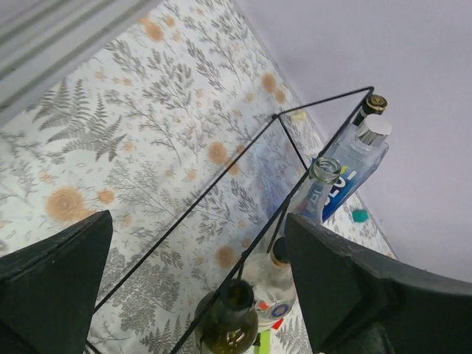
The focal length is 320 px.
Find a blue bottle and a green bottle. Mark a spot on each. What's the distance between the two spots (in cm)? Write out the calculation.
Blue bottle: at (359, 149), depth ≈ 40.1 cm
Green bottle: at (226, 328), depth ≈ 32.4 cm
Difference in the image plane ≈ 25.9 cm
Depth difference = 40.1 − 32.4 = 7.7 cm
Straight-line distance = √(difference in the image plane² + depth difference²) = √(25.9² + 7.7²) = 27.0 cm
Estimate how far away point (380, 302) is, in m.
0.07
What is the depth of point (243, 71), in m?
0.61
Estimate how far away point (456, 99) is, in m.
0.52
